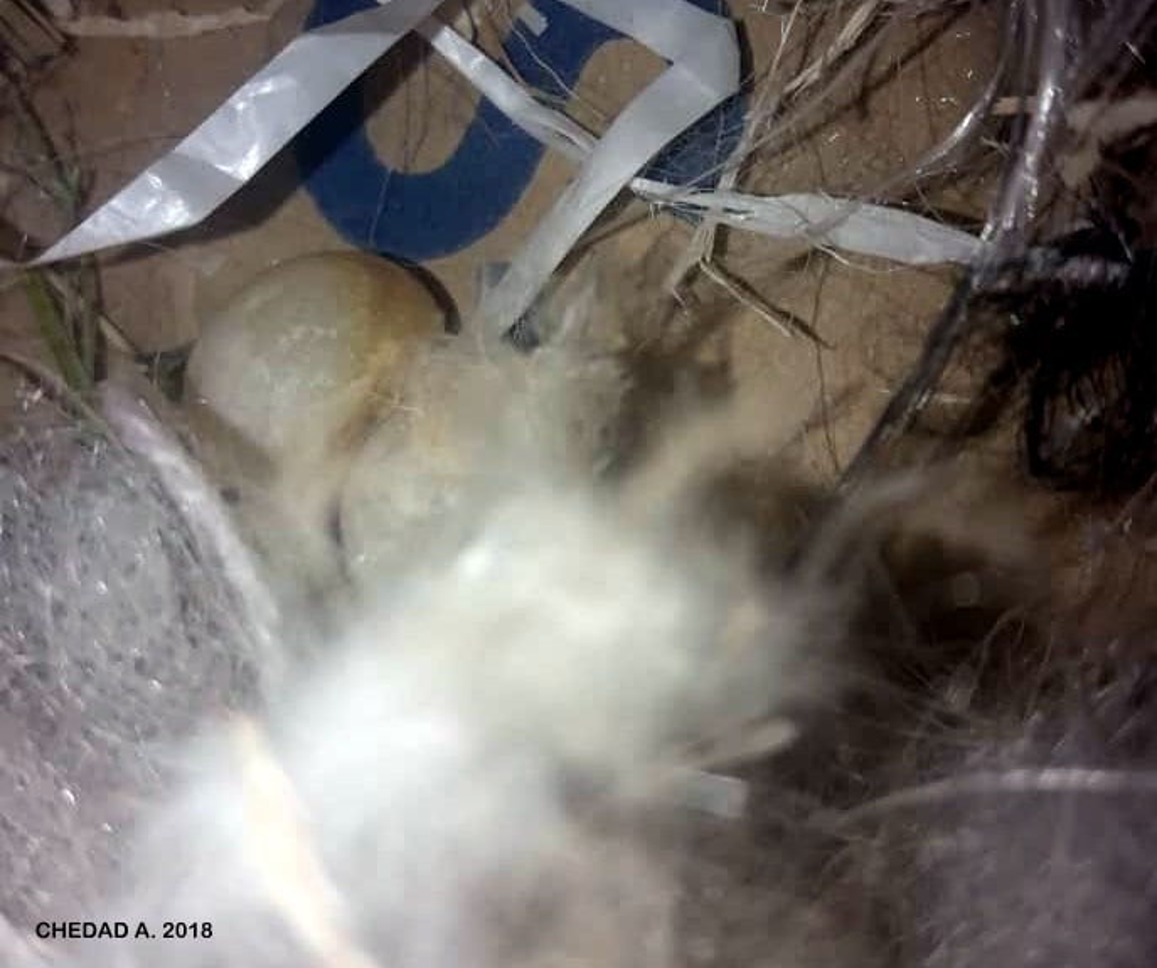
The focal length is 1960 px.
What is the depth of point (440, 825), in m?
0.127
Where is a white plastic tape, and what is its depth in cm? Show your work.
Location: (726, 204)
Endpoints: (423, 32), (969, 260)
Apparent span = √((969 − 423)² + (260 − 32)²) = 592 px
Actual span ≈ 4.5 cm
Distance = focal length × actual span / apparent span = 1960 × 4.5 / 592 = 14.9 cm
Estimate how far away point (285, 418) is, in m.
0.144
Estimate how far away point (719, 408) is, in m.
0.149
